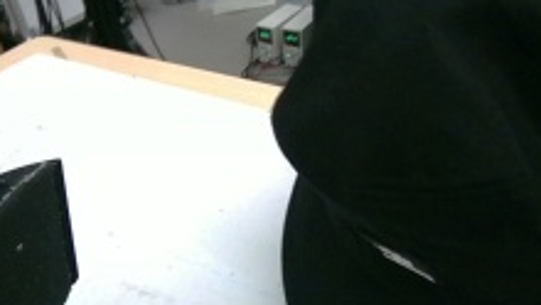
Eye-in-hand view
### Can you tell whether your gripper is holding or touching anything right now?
I can't tell for sure, because no clear point of contact with my gripper is visible.

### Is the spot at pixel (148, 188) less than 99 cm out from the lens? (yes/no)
Yes

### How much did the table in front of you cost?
I can't tell from the image.

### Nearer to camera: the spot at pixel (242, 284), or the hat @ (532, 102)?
Looks like the hat @ (532, 102).

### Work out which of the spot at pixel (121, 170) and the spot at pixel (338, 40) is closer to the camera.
The spot at pixel (338, 40) is the nearer one.

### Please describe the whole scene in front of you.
I see a white tabletop with a light wood-coloured edge, and a large black fabric item that looks like a cap fills the right side. A dark, angular piece sticks in at the lower left. Beyond the table, two pale boxes with glowing green displays sit near some dark cables and equipment.

